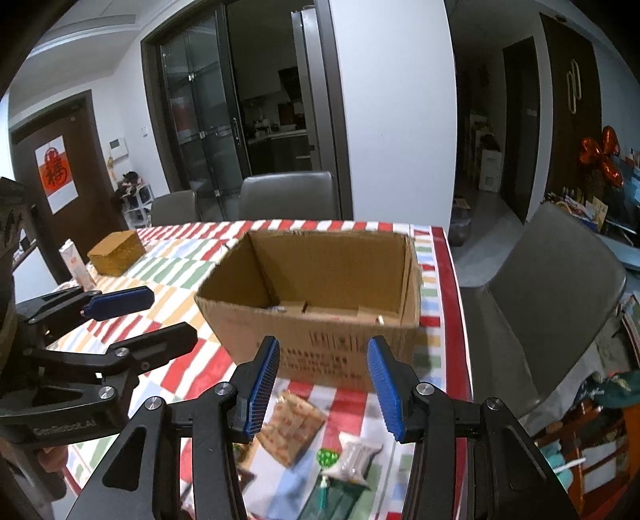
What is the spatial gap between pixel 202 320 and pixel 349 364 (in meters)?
0.319

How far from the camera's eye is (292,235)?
13.15 inches

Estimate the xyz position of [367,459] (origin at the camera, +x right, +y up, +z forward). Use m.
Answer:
(0.046, -0.192, 0.203)

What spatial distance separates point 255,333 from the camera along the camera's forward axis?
24.7 centimetres

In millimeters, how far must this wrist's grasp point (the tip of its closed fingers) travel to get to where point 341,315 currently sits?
270

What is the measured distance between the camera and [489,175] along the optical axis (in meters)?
2.579

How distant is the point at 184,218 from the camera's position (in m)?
0.886

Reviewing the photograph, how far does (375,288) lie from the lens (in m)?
0.357

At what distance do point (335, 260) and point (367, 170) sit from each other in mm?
1118

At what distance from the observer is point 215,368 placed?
0.340 metres

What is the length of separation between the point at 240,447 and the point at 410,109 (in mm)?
1400

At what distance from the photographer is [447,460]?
0.047m

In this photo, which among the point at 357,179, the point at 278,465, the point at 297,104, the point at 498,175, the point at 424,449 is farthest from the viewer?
the point at 297,104

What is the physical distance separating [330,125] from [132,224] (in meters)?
2.053

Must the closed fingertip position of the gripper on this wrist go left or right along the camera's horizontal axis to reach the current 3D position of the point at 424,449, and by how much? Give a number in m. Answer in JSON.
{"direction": "right", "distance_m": 0.028}

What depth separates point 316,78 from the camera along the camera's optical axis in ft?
3.697

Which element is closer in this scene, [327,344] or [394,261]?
[327,344]

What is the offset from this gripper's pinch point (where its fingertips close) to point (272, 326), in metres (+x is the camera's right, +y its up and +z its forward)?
(-0.050, -0.012, 0.099)

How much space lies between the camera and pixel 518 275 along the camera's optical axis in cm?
54.7

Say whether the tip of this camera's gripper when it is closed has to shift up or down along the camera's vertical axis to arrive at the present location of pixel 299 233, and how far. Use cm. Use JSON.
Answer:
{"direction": "up", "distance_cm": 9.4}

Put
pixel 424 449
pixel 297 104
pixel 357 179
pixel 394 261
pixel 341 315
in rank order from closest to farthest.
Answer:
pixel 424 449 < pixel 394 261 < pixel 341 315 < pixel 357 179 < pixel 297 104

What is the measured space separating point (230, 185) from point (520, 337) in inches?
77.77

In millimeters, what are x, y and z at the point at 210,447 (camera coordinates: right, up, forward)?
(-32, -48, 52)

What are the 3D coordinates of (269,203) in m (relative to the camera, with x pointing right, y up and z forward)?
(-0.191, 0.254, 0.824)

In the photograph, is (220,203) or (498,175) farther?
(498,175)

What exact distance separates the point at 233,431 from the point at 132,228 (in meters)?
2.659

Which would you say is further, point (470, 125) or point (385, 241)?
point (470, 125)
